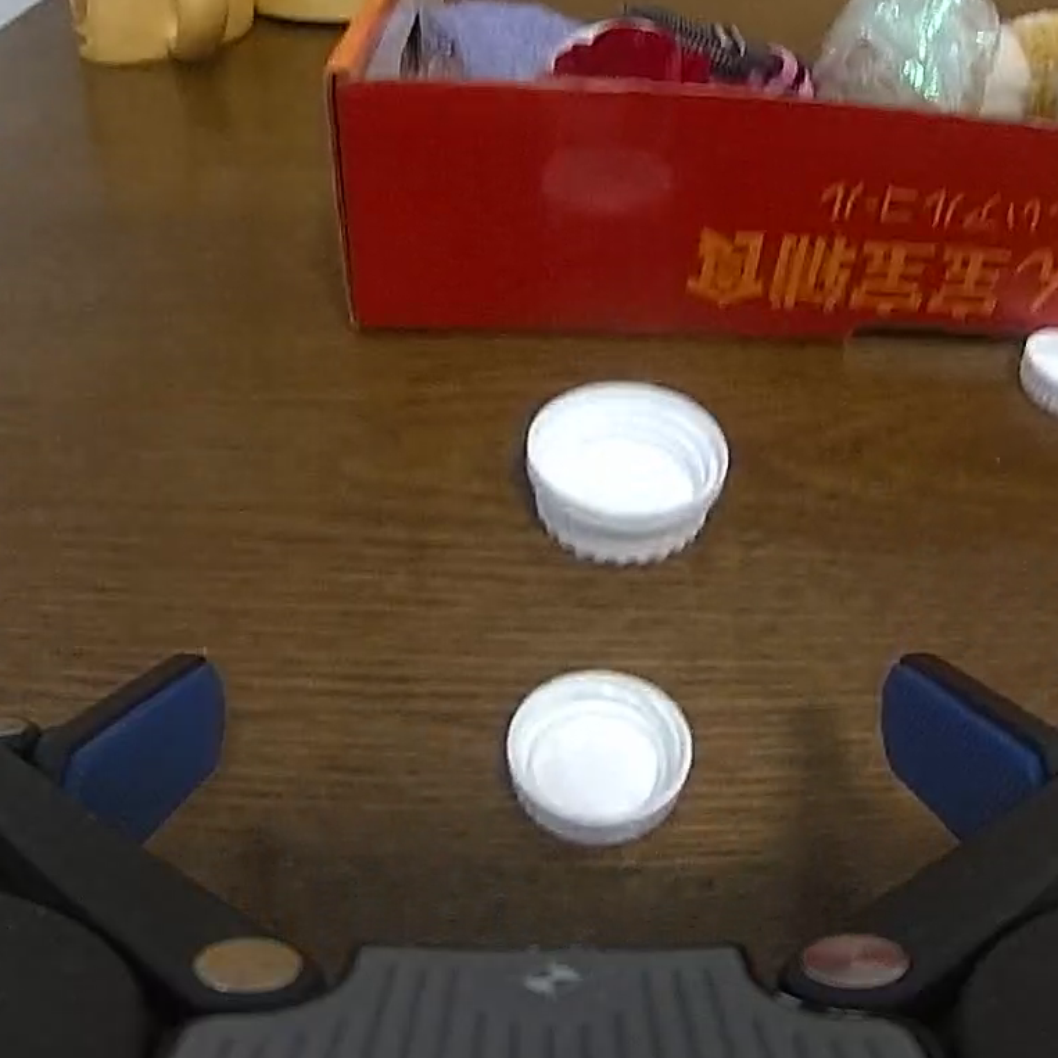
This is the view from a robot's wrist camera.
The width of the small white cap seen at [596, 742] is 3.0 cm.
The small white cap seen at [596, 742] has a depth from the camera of 16.3 cm.
